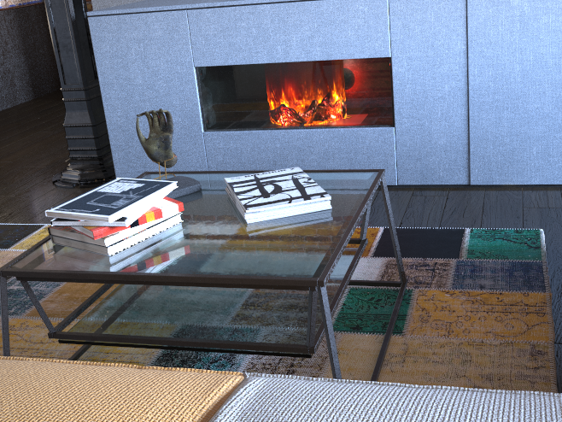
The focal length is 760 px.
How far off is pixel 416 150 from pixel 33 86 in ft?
14.3

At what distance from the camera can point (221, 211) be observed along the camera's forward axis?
1.97 m

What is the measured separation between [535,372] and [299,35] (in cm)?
185

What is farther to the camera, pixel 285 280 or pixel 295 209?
pixel 295 209

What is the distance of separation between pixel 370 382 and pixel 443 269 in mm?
1273

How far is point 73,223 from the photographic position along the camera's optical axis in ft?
5.79

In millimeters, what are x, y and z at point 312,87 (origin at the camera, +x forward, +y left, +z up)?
(3270, -135, 534)

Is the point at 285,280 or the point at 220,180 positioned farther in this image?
the point at 220,180

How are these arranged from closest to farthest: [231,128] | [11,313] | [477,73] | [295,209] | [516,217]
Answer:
[295,209], [11,313], [516,217], [477,73], [231,128]

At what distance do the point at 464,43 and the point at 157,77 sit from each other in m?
1.36

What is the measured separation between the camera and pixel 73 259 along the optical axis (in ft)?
5.74

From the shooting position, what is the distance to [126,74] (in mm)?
3480

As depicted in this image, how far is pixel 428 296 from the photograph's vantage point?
7.44 feet

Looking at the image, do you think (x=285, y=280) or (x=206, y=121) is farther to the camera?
(x=206, y=121)

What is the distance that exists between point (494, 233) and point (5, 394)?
189 cm

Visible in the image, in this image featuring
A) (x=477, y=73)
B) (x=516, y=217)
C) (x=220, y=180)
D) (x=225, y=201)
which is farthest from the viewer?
(x=477, y=73)

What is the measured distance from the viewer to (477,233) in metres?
2.70

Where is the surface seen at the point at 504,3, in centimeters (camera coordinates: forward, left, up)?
(292, -87, 80)

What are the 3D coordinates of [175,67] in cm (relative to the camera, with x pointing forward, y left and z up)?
(340, 47, 64)

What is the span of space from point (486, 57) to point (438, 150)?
1.42 ft

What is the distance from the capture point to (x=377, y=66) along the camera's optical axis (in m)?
3.16

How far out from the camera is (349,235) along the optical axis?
5.65 feet

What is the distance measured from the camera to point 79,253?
5.85 feet
